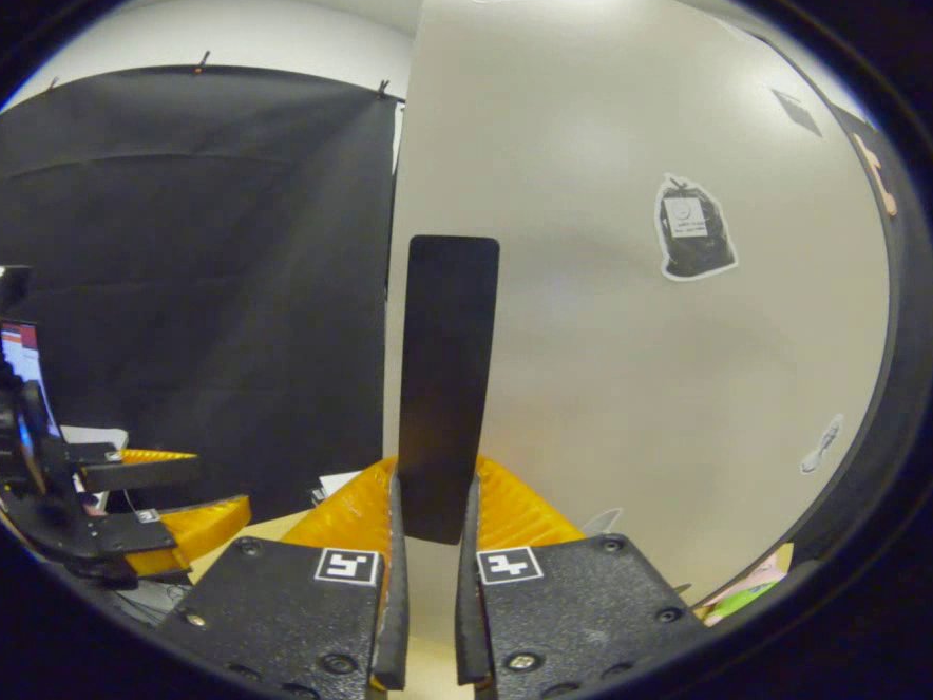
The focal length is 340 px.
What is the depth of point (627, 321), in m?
0.127
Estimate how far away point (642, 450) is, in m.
0.124
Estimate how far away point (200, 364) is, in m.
0.572
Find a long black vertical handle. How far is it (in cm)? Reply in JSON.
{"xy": [451, 260], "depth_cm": 12.1}
